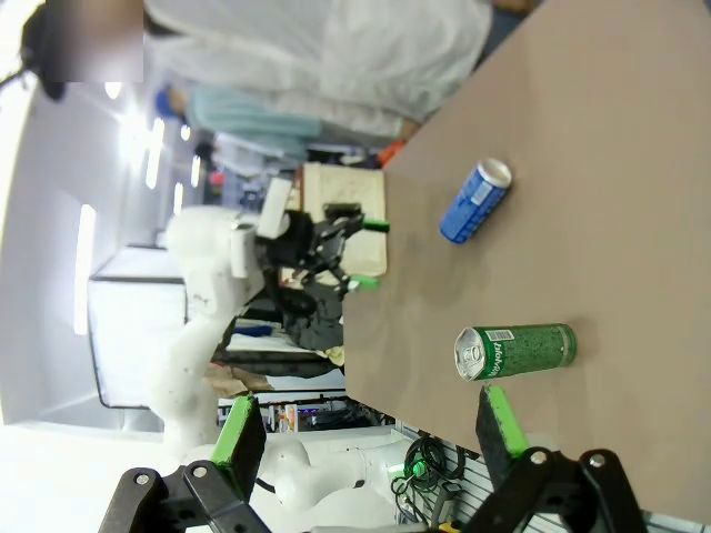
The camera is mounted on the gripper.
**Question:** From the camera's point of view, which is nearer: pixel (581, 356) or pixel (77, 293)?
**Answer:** Pixel (581, 356).

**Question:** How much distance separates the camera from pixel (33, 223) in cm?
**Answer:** Approximately 189 cm.

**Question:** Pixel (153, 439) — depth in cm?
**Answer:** Approximately 148 cm.

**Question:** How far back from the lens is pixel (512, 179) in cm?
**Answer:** Approximately 50 cm.

